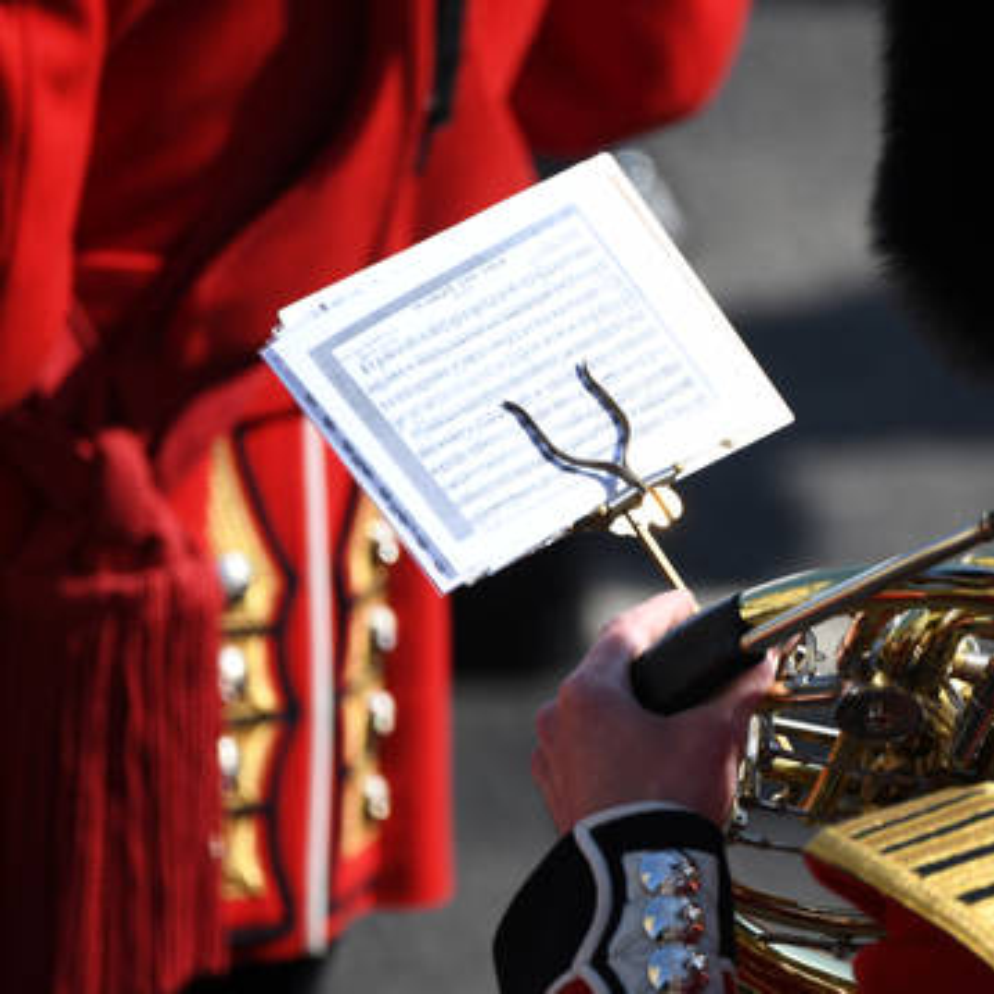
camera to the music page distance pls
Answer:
1.42 m
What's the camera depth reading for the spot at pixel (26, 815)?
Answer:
1.92 m
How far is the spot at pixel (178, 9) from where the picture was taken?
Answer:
1.84 m
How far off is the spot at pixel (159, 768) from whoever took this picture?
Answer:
1.94 m
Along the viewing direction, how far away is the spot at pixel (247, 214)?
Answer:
1.92 m
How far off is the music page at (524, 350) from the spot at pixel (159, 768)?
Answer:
0.62 m
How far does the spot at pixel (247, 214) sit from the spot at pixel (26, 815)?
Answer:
0.36 m
